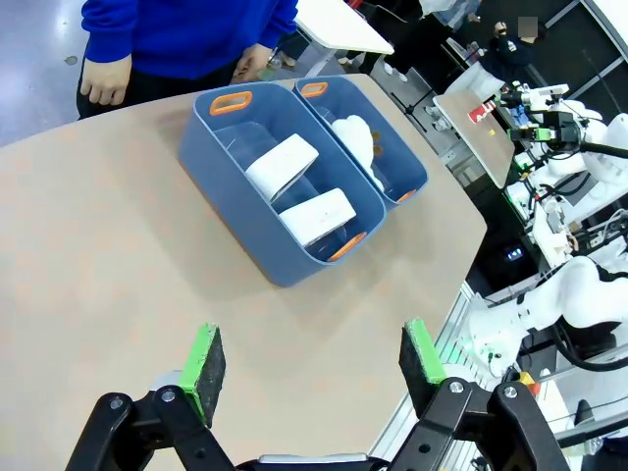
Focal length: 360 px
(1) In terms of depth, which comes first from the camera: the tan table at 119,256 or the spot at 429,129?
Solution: tan table at 119,256
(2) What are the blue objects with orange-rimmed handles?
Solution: Storage bins
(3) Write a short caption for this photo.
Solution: A robot gripper faces two blue bins holding white items on a tan table while a person stands nearby.
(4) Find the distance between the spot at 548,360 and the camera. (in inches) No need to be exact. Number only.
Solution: 99
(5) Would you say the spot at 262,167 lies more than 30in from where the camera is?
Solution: no
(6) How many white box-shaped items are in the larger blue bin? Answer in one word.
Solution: Two
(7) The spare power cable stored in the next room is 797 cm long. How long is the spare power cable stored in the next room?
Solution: 797 cm
